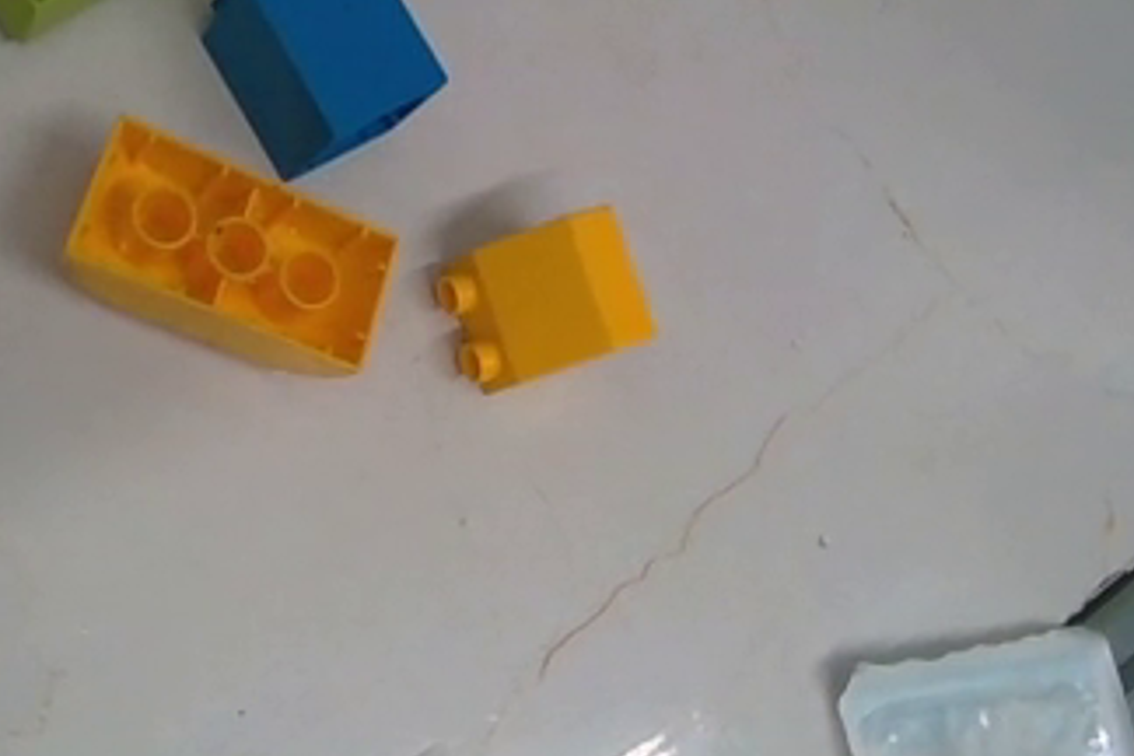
Which image half, right or left, should the arm drop a lid in so it is on the other side from the yellow brick near <190, 243>?
Right
Which has less clearance from the photo's bottom edge, the blue brick near <323, 57> or the yellow brick near <190, 243>?
The yellow brick
